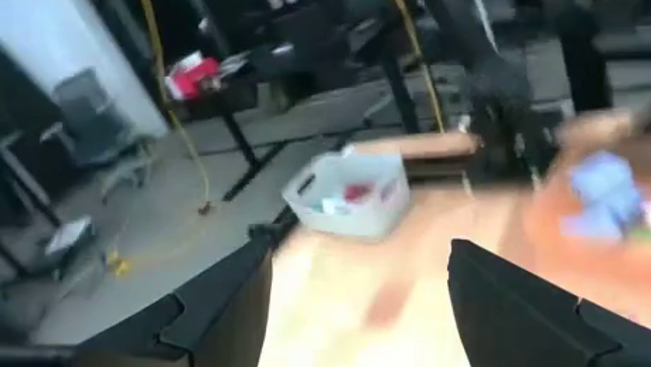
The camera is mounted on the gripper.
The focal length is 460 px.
**What's the depth of the point at (242, 163) in this frame?**
approximately 3.70 metres

**How far off is the point at (74, 224) from the point at (534, 265)?**
approximately 3.75 metres

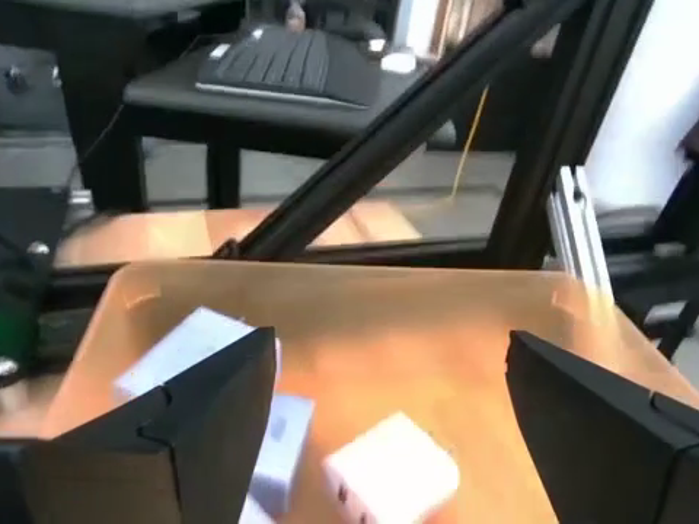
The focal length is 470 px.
**What's the depth of the point at (637, 35) in this frame?**
approximately 0.26 metres

**How far off is the point at (195, 69) from the point at (637, 35)?**
approximately 0.45 metres

